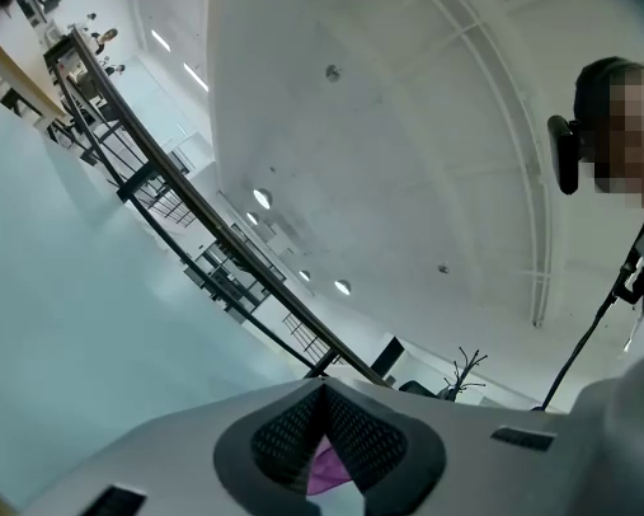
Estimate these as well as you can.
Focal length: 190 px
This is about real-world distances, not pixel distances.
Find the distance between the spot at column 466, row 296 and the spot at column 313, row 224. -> approx. 3.99 metres
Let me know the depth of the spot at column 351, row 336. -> approx. 5.60 metres
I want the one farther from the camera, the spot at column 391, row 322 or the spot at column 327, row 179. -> the spot at column 391, row 322
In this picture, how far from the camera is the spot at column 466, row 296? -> approx. 3.30 metres
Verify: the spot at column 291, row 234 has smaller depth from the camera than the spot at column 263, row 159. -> no
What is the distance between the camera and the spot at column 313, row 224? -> approx. 5.05 metres
